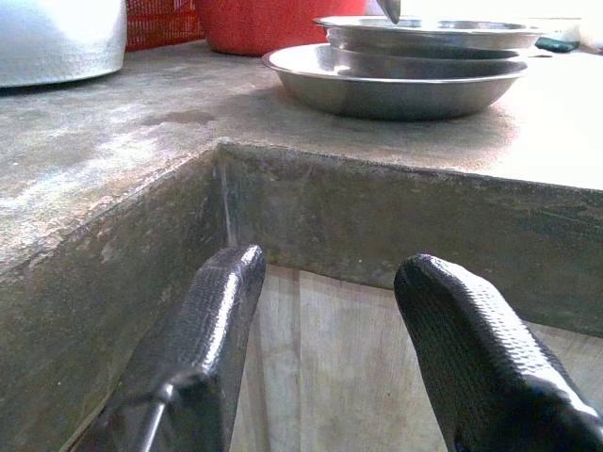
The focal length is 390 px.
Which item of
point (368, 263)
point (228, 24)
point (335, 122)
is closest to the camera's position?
point (368, 263)

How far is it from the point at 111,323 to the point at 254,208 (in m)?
0.09

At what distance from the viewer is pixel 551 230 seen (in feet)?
0.55

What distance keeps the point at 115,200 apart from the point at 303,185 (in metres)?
0.09

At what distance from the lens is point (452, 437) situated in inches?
2.77

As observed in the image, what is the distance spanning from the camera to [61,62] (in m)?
0.31

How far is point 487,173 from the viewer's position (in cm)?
16.9

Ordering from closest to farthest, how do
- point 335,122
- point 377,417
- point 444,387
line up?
point 444,387, point 335,122, point 377,417

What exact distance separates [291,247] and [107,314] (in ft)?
0.34

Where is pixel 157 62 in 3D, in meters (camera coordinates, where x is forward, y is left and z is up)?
(0.452, 0.173, 0.195)

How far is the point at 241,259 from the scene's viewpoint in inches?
3.59

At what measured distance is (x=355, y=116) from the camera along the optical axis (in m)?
0.24

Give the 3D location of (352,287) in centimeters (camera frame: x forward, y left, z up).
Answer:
(25.5, -3.2, -4.1)

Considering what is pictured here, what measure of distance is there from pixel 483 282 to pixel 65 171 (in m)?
0.18

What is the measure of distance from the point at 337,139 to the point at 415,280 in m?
0.13

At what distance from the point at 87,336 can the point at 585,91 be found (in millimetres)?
391

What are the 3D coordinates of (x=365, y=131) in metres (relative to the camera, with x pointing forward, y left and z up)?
(0.223, -0.035, 0.055)

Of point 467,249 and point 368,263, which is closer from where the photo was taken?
point 467,249

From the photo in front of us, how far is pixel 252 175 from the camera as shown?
0.21m

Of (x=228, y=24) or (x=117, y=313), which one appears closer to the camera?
(x=117, y=313)

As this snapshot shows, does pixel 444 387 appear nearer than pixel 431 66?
Yes

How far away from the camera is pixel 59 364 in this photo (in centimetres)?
13.7

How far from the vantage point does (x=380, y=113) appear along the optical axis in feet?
0.77
